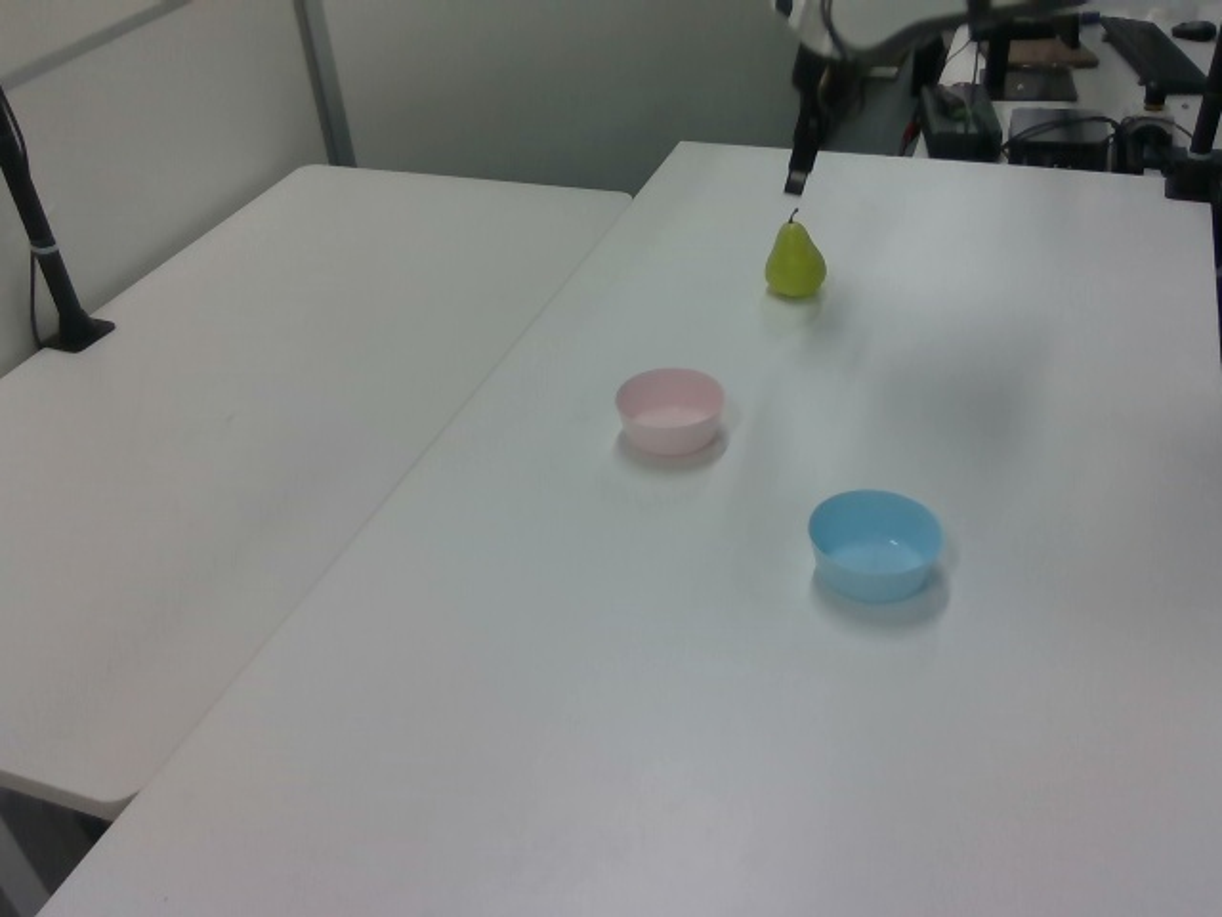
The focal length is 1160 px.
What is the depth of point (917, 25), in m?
1.060
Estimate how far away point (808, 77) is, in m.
1.266
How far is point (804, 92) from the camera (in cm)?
128.0
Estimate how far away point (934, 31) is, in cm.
105.6
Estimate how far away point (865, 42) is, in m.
1.092
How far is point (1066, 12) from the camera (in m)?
0.993
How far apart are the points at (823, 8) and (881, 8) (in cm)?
15.2
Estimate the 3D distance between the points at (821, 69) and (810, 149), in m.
0.084
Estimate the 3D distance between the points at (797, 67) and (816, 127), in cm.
7.2
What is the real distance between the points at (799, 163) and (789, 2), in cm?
16.9
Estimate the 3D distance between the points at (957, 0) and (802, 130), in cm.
26.8
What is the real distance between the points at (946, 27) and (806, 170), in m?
0.275
